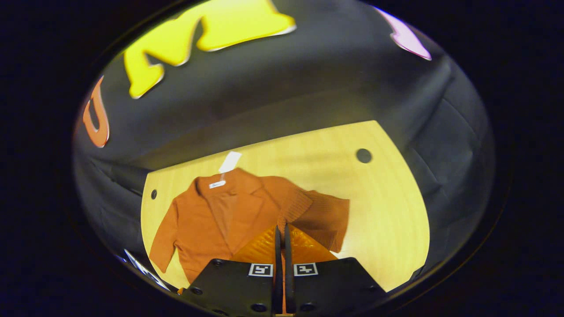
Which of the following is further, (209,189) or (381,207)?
(209,189)

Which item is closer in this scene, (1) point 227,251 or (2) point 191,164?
(1) point 227,251

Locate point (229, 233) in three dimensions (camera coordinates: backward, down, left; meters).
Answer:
(-0.304, 0.209, 0.139)

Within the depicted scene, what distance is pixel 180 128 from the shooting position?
0.288 metres

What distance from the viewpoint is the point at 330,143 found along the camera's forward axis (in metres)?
0.441

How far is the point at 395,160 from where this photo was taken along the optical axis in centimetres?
36.0

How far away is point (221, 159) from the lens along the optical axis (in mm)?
484

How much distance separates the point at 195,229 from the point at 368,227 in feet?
1.584

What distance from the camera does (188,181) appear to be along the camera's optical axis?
456mm

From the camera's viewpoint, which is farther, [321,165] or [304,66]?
[321,165]

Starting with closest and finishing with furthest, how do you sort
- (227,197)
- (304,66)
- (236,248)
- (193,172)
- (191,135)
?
(304,66)
(236,248)
(191,135)
(227,197)
(193,172)

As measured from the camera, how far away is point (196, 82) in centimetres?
19.0

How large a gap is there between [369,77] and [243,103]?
32.1 cm

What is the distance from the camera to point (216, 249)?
279mm

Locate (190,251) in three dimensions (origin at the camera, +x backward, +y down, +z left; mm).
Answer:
(-283, 315, 288)

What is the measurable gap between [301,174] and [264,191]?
0.386 ft

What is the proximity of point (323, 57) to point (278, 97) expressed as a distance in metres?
0.145

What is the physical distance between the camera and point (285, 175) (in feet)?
1.329

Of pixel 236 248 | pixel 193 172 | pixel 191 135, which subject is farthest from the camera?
pixel 193 172

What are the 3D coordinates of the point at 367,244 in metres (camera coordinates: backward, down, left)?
(-0.249, 0.232, -0.211)

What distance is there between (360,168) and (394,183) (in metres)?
0.126

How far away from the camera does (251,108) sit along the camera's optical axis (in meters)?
0.304
